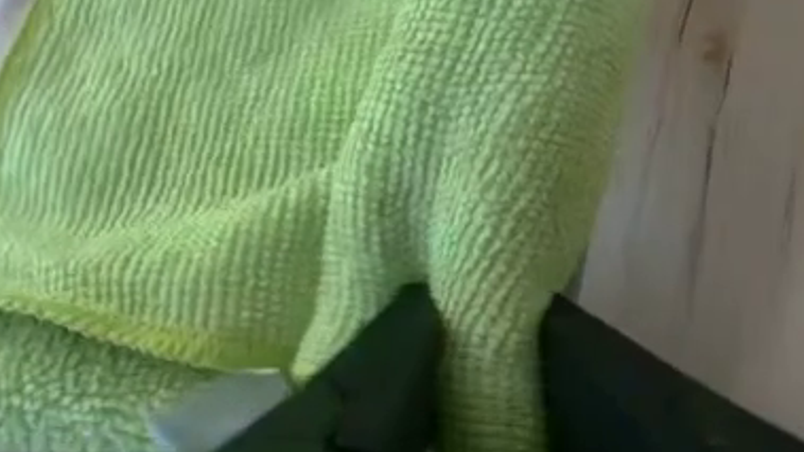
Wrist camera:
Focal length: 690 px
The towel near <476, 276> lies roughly 2 cm from the fingertips.
